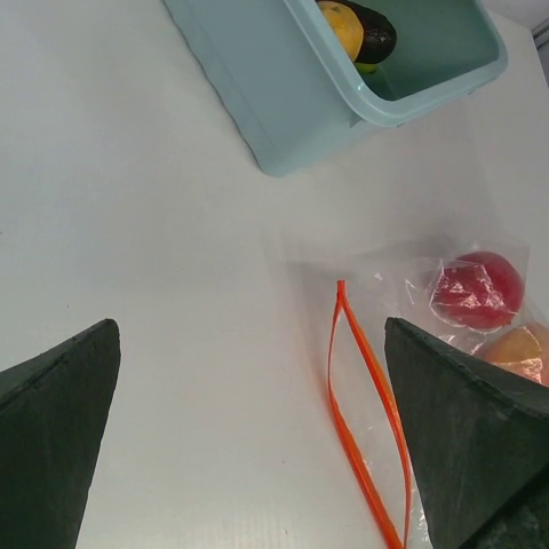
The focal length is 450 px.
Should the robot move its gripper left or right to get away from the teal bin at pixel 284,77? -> Left.
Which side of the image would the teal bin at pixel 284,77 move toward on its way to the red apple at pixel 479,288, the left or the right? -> Right.
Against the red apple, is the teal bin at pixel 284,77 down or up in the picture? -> Up.
